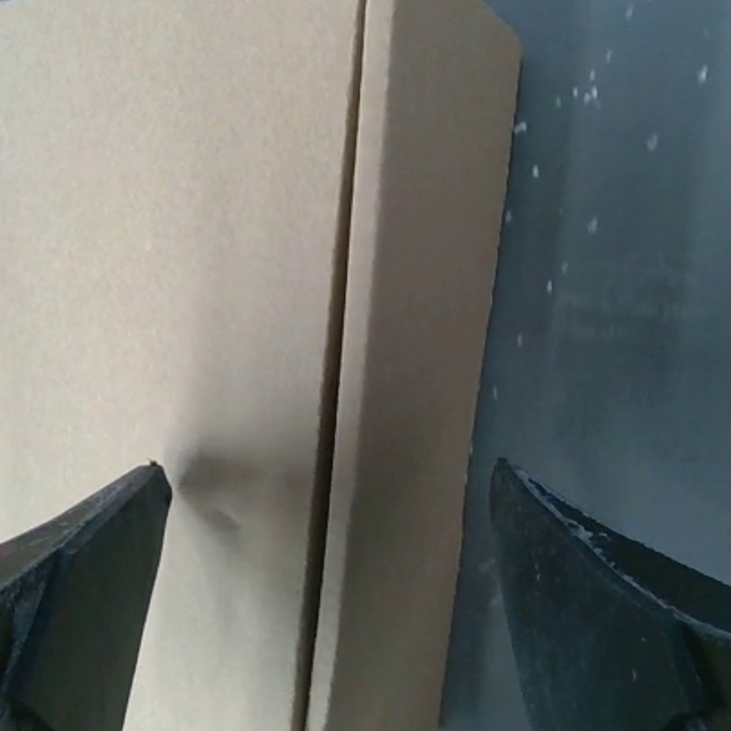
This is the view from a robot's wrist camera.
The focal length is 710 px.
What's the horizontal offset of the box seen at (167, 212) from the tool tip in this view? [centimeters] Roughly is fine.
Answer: Roughly 3 centimeters left for the box seen at (167, 212).
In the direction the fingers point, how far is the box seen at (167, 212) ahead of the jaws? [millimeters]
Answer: I'd say 43 millimeters.
